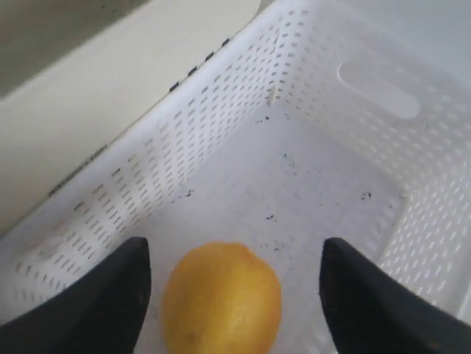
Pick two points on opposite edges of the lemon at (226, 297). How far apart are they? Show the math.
Actual size: about 5.6 cm
Edge pixels: (163, 297), (280, 297)
Size in pixels = 280 - 163 = 117 px
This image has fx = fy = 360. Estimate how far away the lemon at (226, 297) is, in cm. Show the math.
Depth = focal length * actual size / size in pixels = 360 * 5.6 / 117 = 17.2 cm
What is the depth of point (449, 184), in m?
0.213
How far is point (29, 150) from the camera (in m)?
0.107
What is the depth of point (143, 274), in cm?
11.0
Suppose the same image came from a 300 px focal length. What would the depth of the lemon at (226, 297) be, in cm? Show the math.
Depth = focal length * actual size / size in pixels = 300 * 5.6 / 117 = 14.4 cm
